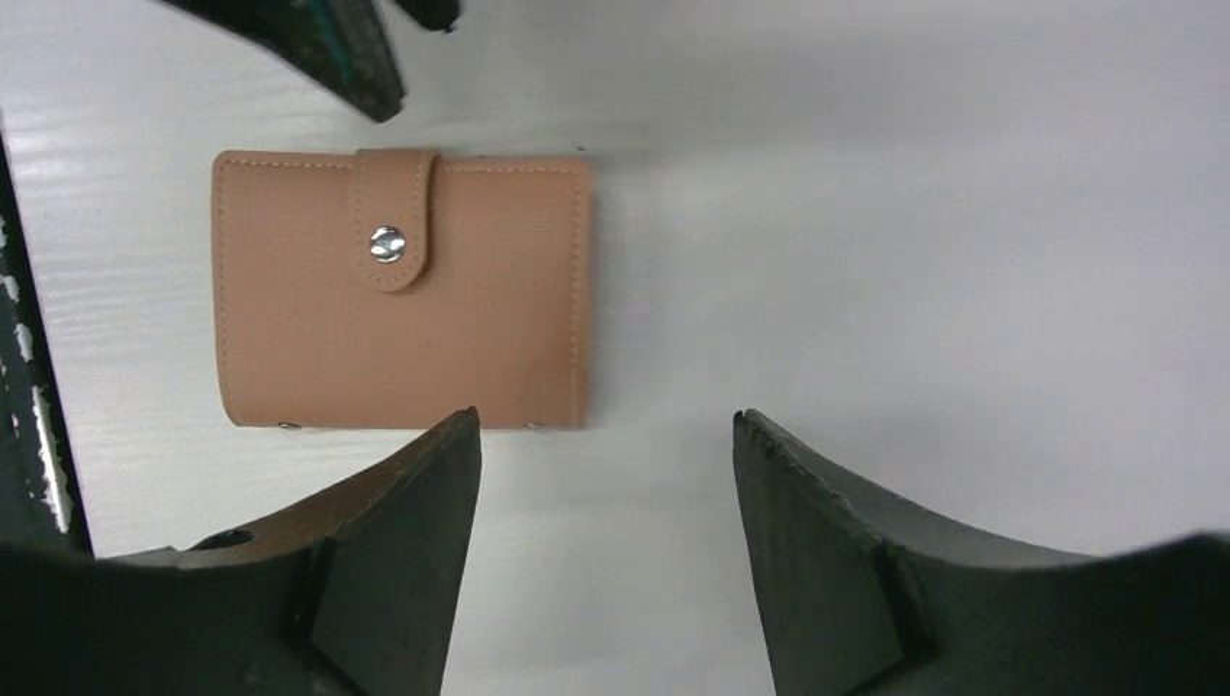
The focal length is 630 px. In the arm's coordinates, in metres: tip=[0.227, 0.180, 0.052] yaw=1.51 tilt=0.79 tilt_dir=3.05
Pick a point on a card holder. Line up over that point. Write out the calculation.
Card holder: pixel (403, 254)
Going straight down, the gripper lands at: (602, 388)
Offset right in the image ~ -0.054 m
Offset up in the image ~ 0.041 m
Image right, in the arm's axes = (cos(yaw), sin(yaw)) = (cos(1.51), sin(1.51)) = (0.061, 0.998)
Image up, in the arm's axes = (-sin(yaw), cos(yaw)) = (-0.998, 0.061)
Move = offset right * image right + offset up * image up = -0.054 * (0.061, 0.998) + 0.041 * (-0.998, 0.061) = (-0.044, -0.051) m
Target = tip + move = (0.227, 0.180) + (-0.044, -0.051) = (0.183, 0.129) m
Distance to move = sqrt((-0.044)**2 + (-0.051)**2) = 0.067 m
Lined up before the move (within 0.02 m)? 0.067 >= 0.02, so no
